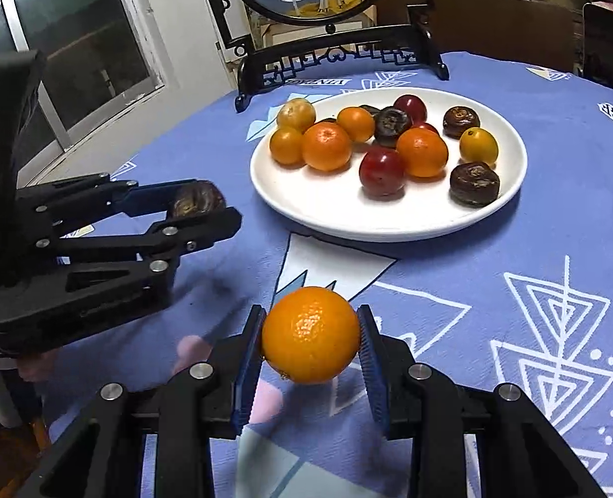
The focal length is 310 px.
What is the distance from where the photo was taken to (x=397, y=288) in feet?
0.623

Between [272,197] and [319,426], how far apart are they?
172 mm

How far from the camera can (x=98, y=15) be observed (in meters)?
0.833

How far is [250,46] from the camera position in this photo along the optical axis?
1.611 ft

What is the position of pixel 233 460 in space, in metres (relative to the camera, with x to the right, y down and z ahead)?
(-0.040, 0.115, 0.134)

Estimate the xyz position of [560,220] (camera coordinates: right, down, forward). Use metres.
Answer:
(0.204, -0.021, 0.183)

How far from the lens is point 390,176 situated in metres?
0.221

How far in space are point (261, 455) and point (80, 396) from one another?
16.4 centimetres

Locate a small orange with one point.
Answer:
[311,334]

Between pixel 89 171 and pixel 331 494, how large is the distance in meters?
1.394

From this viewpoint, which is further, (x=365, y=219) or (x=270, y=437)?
(x=365, y=219)

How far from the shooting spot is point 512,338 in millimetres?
143

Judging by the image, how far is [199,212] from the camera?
16.2cm

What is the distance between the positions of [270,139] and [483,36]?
109.7 centimetres

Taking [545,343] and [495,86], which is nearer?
[545,343]

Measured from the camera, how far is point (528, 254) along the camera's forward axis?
175 millimetres

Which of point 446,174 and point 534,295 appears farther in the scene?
point 446,174

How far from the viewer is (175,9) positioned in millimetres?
1003
